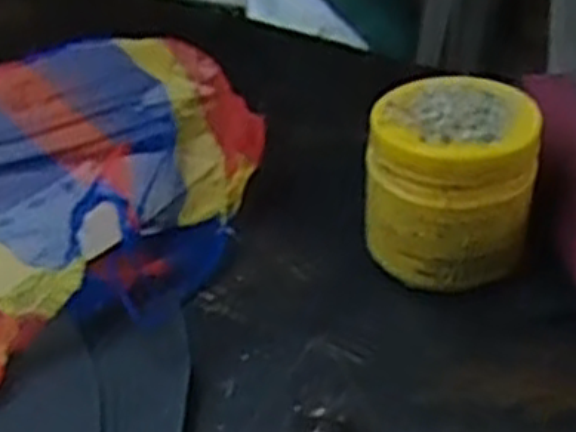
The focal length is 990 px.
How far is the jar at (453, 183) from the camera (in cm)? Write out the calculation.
Endpoints: (453, 75), (453, 291)
Physical span ≈ 12.8 cm
Apparent span = 291 − 75 = 216 px
Distance = focal length × physical span ÷ apparent span = 990 × 12.8 ÷ 216 = 58.7 cm
